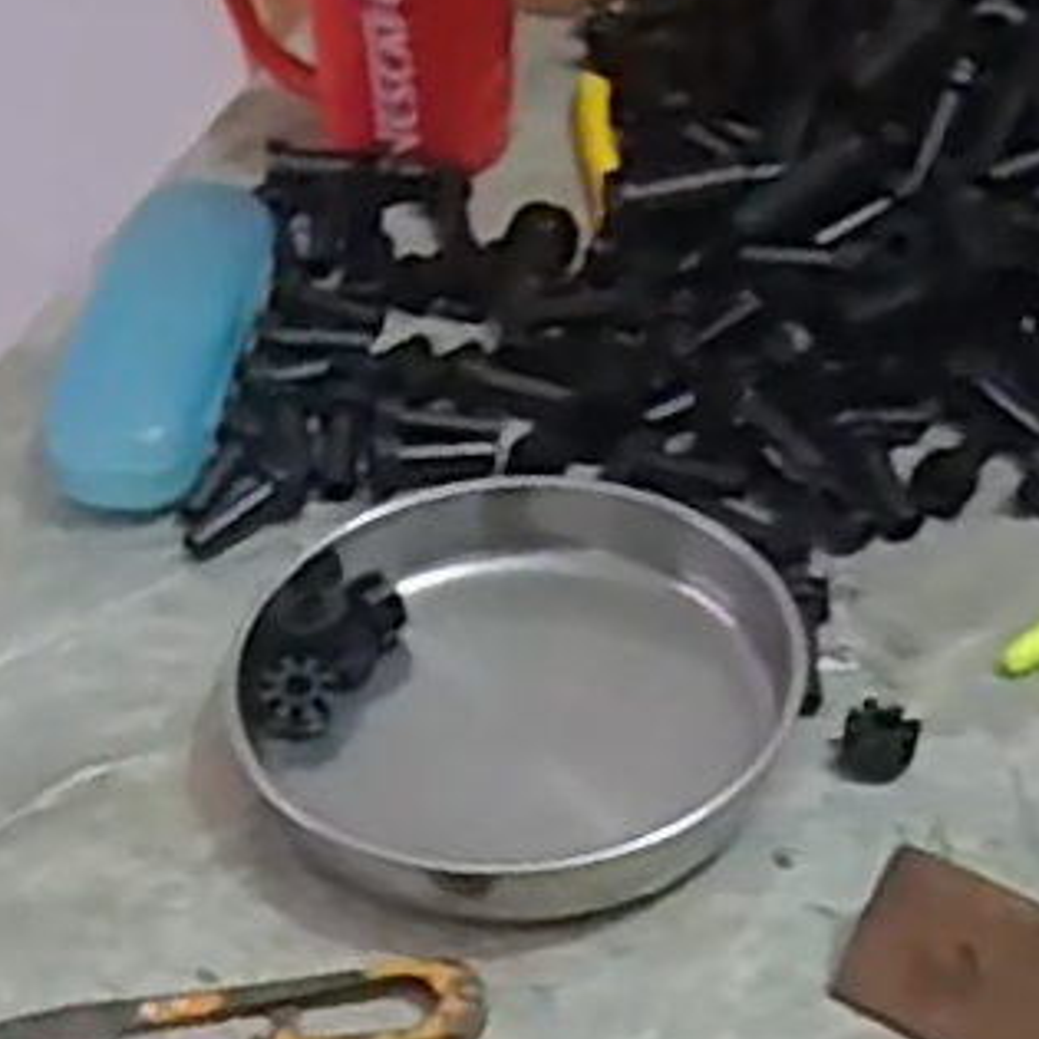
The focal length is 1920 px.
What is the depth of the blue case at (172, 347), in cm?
60.4
